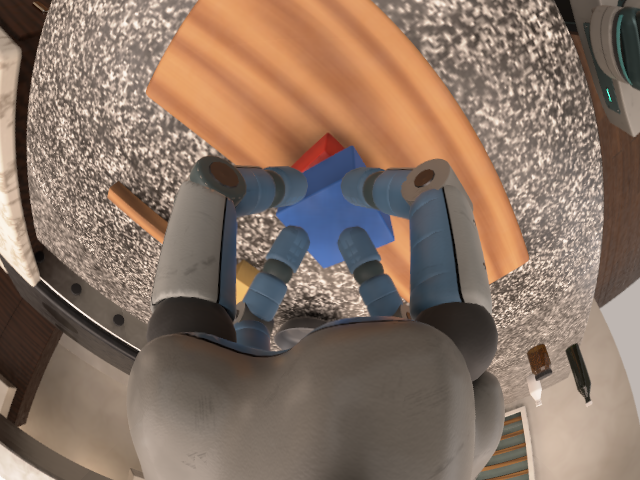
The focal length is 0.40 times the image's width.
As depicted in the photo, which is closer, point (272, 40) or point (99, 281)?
point (272, 40)

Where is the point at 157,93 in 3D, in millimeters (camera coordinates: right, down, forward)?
(-191, -172, 226)

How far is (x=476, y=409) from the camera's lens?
4.2cm

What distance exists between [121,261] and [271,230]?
411 millimetres

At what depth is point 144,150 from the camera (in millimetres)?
295

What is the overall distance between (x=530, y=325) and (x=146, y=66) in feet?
3.245

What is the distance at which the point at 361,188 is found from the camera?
0.121 meters

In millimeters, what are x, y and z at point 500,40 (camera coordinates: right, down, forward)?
(195, -216, 169)

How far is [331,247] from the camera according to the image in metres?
0.212

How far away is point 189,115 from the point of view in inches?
9.71

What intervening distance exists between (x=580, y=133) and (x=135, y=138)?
63.9 cm

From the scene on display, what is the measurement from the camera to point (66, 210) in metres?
0.385

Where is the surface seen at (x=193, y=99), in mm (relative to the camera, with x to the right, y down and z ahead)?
(-141, -157, 234)

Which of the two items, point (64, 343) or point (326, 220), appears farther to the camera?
point (64, 343)

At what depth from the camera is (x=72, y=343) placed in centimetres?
189.2

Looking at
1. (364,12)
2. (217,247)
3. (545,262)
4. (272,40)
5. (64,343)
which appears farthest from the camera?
(64,343)

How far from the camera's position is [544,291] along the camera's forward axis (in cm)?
43.2

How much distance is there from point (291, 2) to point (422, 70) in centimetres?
14.2

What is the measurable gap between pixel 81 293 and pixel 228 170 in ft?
4.247

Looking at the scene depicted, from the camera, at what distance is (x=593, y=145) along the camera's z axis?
210mm

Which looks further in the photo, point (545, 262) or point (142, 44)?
point (545, 262)

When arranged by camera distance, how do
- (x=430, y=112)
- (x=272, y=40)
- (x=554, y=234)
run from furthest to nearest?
(x=554, y=234) → (x=430, y=112) → (x=272, y=40)

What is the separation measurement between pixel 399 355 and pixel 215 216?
0.060 metres
